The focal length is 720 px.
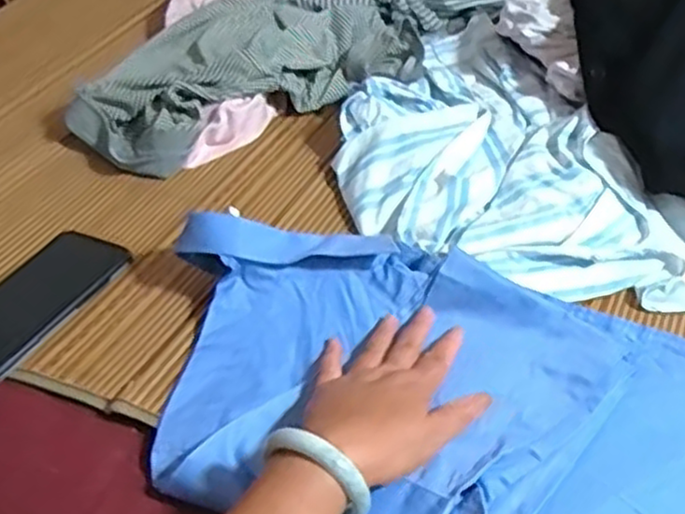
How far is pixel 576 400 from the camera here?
50.2cm

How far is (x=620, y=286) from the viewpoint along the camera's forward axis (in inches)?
22.78

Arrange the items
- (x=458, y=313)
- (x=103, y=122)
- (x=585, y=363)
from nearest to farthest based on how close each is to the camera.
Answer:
(x=585, y=363)
(x=458, y=313)
(x=103, y=122)

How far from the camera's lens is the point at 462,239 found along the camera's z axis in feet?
1.988

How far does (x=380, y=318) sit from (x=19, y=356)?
277 mm

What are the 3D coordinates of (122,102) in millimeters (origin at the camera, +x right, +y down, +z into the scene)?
(-215, -155, 776)

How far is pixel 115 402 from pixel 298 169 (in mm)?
296

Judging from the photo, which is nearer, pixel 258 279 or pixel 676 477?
pixel 676 477

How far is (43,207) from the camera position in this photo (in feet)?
2.419

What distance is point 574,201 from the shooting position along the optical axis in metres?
0.614

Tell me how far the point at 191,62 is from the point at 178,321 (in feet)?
1.028

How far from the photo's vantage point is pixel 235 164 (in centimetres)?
76.8

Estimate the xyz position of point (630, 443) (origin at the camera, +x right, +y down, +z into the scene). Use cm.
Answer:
(20.0, 13.1, 47.6)

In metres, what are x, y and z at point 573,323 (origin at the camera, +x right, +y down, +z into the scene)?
(0.182, 0.053, 0.545)

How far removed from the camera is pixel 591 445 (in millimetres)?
476

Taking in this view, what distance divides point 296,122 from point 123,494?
428 mm

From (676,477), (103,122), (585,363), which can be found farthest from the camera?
(103,122)

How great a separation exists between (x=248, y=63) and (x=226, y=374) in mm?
355

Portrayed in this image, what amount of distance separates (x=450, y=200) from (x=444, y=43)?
11.87 inches

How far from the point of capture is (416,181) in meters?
0.672

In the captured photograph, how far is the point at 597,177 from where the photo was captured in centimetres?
62.0

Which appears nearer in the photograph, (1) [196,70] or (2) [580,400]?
(2) [580,400]

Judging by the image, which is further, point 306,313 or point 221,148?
point 221,148
